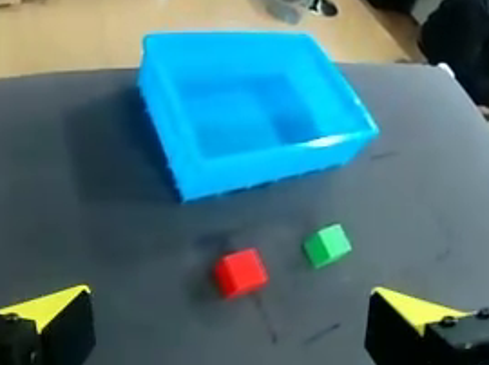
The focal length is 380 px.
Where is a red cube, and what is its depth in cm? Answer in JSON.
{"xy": [239, 271], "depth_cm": 30.0}
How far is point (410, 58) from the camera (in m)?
2.377
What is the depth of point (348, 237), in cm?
39.4
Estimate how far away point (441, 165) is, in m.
0.537
